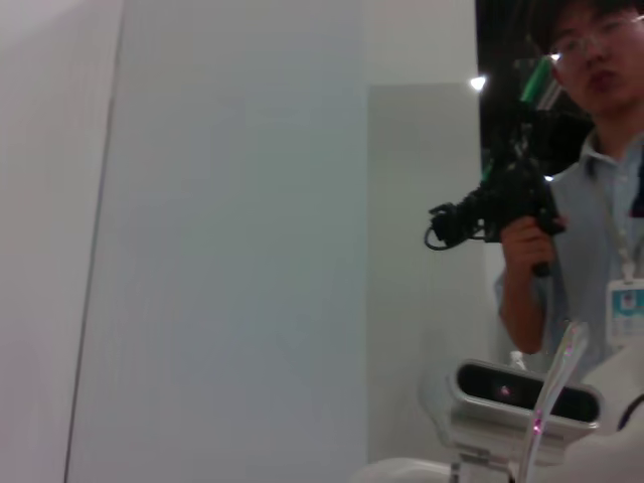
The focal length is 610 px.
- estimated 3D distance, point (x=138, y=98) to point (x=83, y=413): 43.6 cm
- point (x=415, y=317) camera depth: 155.8 cm
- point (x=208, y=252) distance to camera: 83.4 cm
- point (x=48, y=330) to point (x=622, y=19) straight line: 95.6 cm
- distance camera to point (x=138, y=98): 88.2 cm
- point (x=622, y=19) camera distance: 98.1 cm
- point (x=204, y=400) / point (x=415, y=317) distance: 86.4 cm
